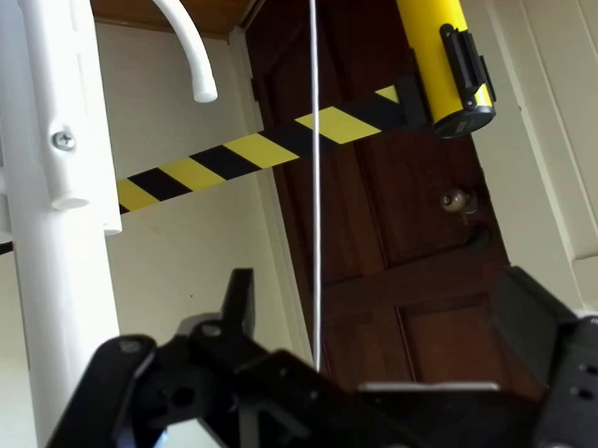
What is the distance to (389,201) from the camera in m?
1.258

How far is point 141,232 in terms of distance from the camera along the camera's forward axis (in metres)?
1.526

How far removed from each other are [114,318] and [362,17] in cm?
131.7

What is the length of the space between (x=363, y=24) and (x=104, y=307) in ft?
4.287

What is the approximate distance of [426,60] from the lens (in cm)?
51.0

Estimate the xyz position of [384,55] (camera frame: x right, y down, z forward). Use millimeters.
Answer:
(234, -467, 1269)

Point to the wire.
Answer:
[316, 187]

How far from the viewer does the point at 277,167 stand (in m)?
1.721

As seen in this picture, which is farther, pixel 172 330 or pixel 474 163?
pixel 172 330

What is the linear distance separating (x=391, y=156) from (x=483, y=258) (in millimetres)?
374

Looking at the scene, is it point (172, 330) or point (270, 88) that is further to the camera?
point (270, 88)

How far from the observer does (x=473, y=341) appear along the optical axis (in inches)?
42.07

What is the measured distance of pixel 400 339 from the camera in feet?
4.169

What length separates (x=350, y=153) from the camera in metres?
1.378

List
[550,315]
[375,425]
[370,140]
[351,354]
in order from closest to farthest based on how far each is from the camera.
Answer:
[375,425]
[550,315]
[370,140]
[351,354]

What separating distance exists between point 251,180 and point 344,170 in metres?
0.494

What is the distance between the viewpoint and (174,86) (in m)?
1.788

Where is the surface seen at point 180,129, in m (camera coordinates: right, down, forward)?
(-0.454, -0.363, 1.750)
